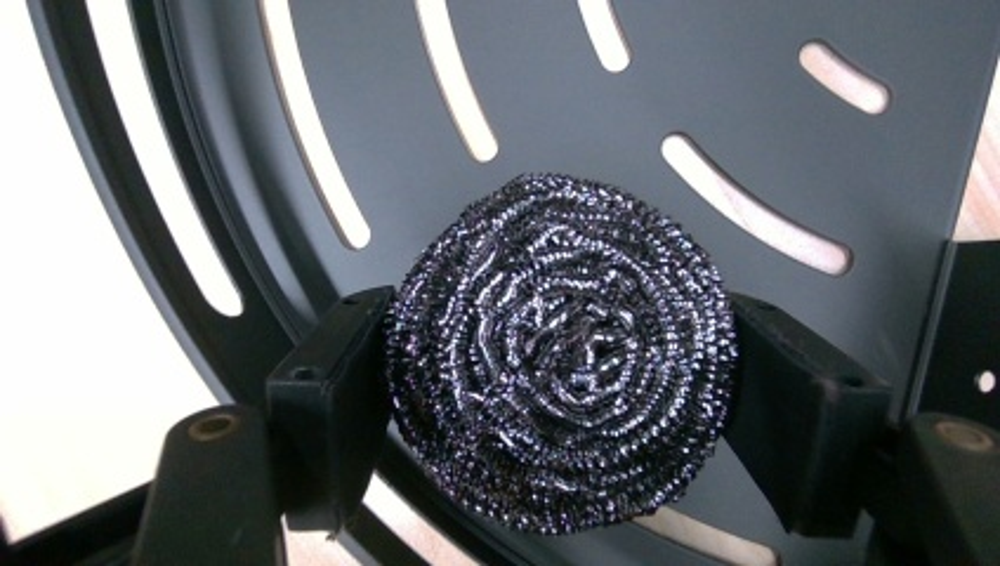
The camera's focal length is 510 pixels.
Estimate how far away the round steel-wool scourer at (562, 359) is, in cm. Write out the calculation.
True size ≈ 4.9 cm
Edge pixels: (464, 506), (658, 216)
Size in the image = √((658 − 464)² + (506 − 216)²) = 349 px
Distance = focal length × true size ÷ size in the image = 510 × 4.9 ÷ 349 = 7.2 cm
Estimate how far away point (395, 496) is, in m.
0.131
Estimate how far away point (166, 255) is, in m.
0.104
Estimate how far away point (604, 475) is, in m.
0.070
